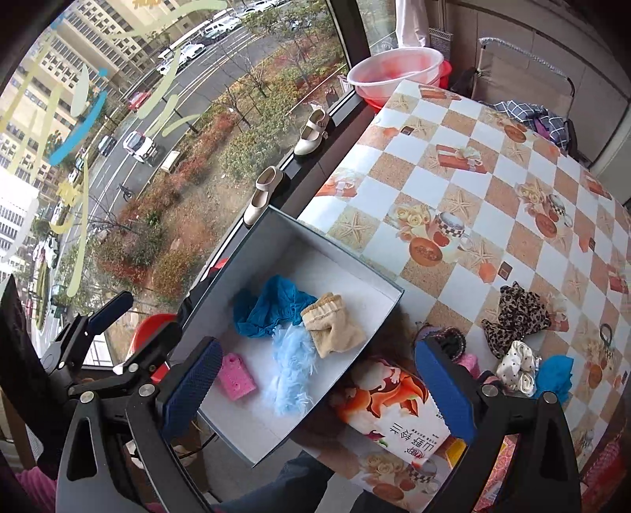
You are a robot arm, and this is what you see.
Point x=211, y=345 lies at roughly 3.8 inches from the camera.
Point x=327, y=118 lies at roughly 33.6 inches from the camera.
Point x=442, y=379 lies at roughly 3.2 inches from the camera.
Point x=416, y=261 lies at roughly 13.2 inches from the camera.
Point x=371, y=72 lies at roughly 30.8 inches from the camera.
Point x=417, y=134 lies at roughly 15.2 inches from the camera.
